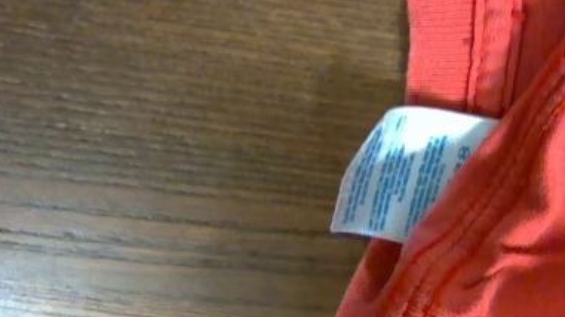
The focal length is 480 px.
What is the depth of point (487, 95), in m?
0.114
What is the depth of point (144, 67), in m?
0.111
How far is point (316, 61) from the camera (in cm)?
11.1
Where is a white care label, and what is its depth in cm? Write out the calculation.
Location: (420, 144)
Opposite edges: (351, 231), (446, 112)
Size in the image = sqrt((446 - 351)**2 + (231 - 112)**2) = 152 px
Real size ~ 3.6 cm
Depth = focal length * real size / size in the image = 480 * 3.6 / 152 = 11.4 cm
